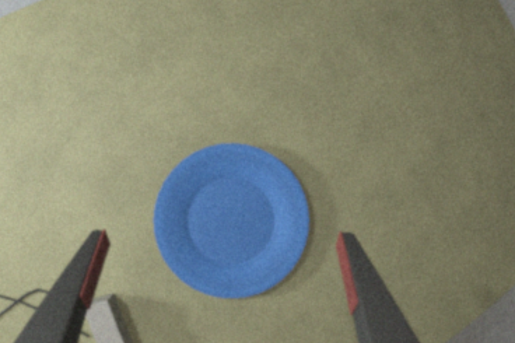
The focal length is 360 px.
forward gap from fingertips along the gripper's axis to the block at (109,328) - 2.9 inches
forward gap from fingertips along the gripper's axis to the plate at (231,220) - 8.0 inches
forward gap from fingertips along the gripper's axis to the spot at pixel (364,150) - 11.3 inches
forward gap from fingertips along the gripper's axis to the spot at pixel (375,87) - 13.9 inches
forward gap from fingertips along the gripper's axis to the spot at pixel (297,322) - 4.7 inches
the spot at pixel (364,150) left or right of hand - Right
